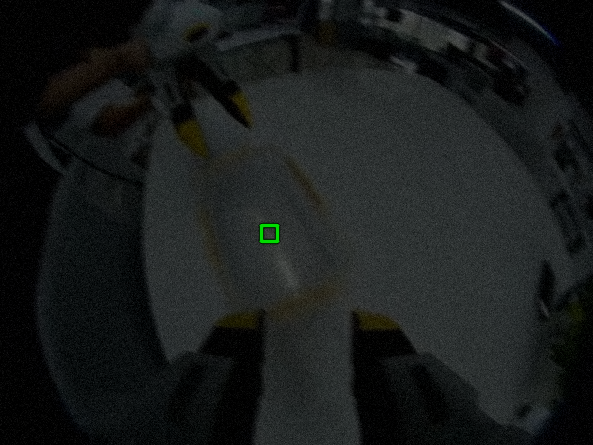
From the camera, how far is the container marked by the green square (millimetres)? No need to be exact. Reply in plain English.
It's roughly 239 millimetres from the lens.
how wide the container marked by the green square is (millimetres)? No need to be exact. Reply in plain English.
Approximately 157 millimetres.
